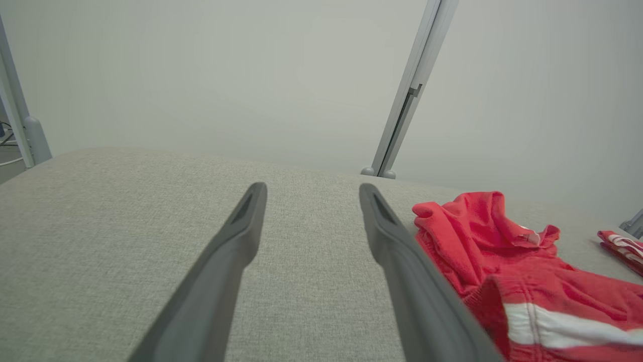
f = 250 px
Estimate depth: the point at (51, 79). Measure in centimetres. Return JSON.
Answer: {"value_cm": 59.0}
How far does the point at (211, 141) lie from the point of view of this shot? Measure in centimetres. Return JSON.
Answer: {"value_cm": 69.3}
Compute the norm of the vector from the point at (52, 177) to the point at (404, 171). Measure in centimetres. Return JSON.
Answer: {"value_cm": 76.8}
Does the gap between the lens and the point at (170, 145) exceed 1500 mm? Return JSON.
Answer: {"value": false}
